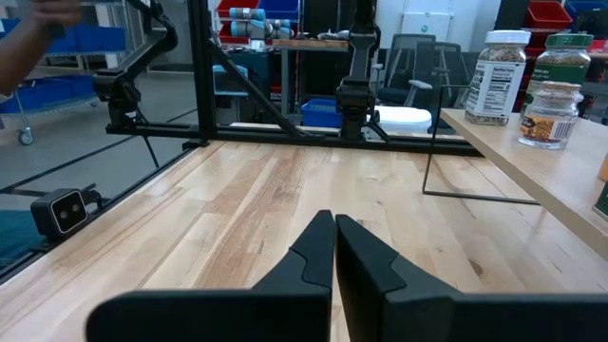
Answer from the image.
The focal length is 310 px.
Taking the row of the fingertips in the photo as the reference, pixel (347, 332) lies below it.
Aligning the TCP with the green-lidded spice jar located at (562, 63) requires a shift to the right.
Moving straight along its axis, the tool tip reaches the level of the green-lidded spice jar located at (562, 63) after 30.6 cm.
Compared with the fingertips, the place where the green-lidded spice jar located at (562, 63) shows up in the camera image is higher.
